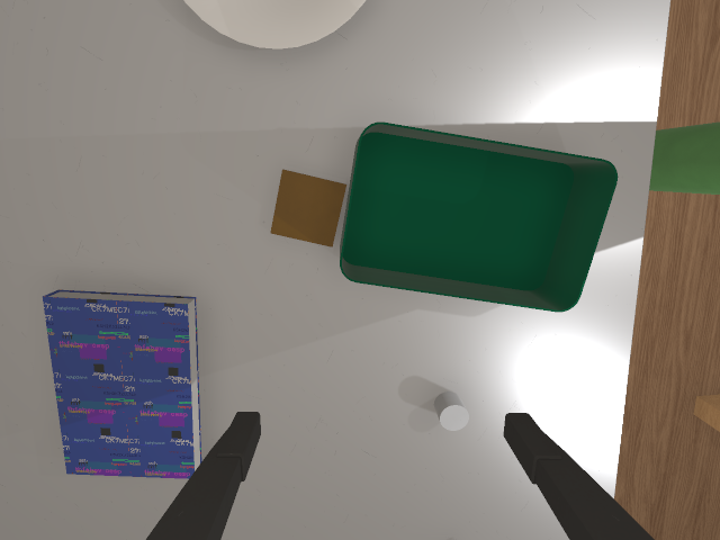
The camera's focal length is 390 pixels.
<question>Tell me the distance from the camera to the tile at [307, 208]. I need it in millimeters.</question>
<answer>416 millimeters.</answer>
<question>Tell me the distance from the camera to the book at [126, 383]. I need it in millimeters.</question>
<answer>434 millimeters.</answer>
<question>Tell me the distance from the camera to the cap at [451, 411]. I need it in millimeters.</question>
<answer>462 millimeters.</answer>
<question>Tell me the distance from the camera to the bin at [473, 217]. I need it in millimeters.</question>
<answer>433 millimeters.</answer>
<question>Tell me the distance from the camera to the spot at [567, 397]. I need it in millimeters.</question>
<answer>499 millimeters.</answer>
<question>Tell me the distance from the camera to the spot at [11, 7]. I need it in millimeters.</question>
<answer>359 millimeters.</answer>
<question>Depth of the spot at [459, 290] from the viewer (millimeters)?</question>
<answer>405 millimeters.</answer>
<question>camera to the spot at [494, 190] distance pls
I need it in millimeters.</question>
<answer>427 millimeters.</answer>
